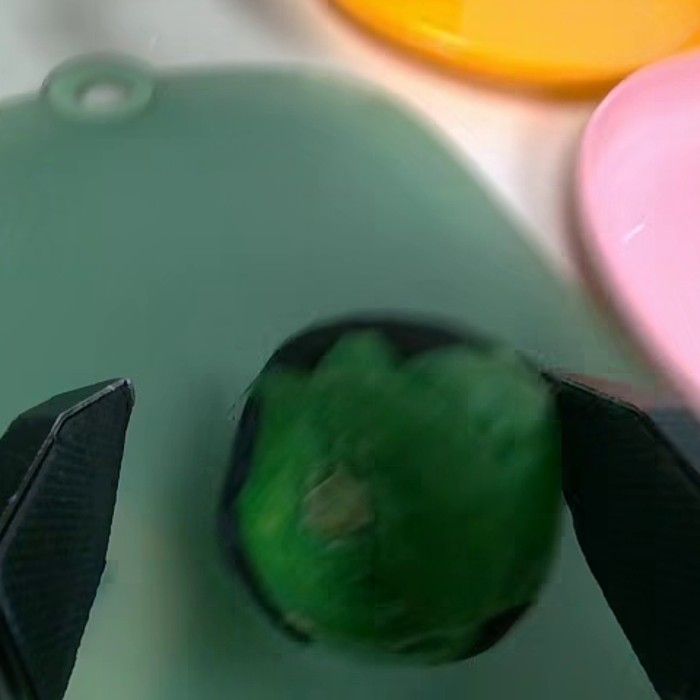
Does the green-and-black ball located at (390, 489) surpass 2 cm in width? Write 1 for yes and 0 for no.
1
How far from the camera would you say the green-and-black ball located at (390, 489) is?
Roughly 3.3 in.
